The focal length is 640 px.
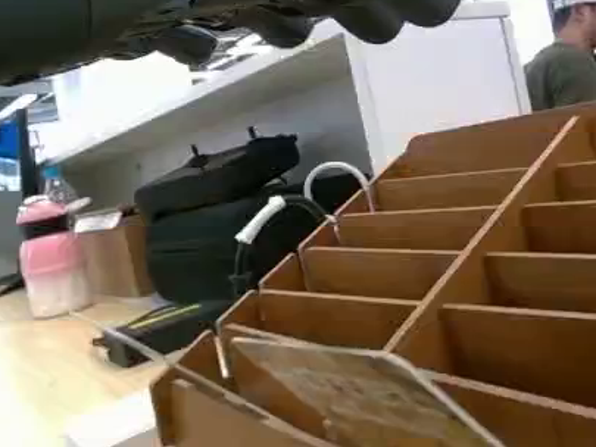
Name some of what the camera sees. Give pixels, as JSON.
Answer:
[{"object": "card", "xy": [401, 422]}]

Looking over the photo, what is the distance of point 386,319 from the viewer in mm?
204

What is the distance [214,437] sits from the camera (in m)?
0.208

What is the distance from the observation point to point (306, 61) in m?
0.614

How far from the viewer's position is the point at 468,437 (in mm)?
92

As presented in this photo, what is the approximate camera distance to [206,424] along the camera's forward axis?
211mm
